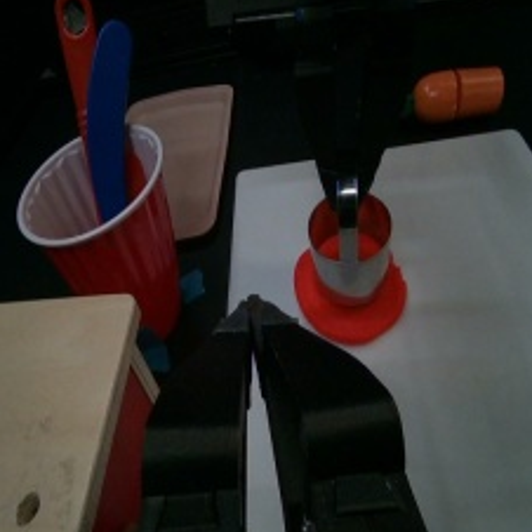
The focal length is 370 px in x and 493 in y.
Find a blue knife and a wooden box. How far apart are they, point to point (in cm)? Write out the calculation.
Blue knife: pixel (109, 100), depth ≈ 25.8 cm
Wooden box: pixel (24, 424), depth ≈ 15.1 cm
Offset in the image plane ≈ 13.6 cm
Depth offset = 25.8 - 15.1 = 10.7 cm
Distance = √(offset in the image plane² + depth offset²) = √(13.6² + 10.7²) = 17.3 cm
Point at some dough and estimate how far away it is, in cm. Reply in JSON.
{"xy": [354, 302], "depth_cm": 25.8}
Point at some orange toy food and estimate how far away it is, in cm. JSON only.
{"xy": [460, 90], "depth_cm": 35.4}
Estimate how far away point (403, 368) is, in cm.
25.0
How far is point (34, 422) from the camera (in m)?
0.151
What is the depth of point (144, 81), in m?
0.578
